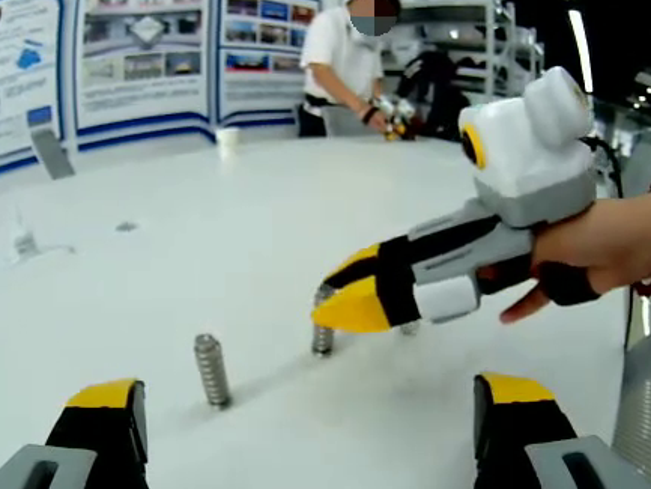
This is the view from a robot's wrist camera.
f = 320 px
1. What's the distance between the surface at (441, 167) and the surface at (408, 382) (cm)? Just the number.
84.0
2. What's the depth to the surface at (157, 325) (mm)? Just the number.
244
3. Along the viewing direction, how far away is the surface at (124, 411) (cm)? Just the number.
7.2
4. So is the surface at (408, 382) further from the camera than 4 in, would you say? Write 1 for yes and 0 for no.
1
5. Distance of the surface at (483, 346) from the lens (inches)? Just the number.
9.4
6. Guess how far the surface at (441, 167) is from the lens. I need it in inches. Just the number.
36.2
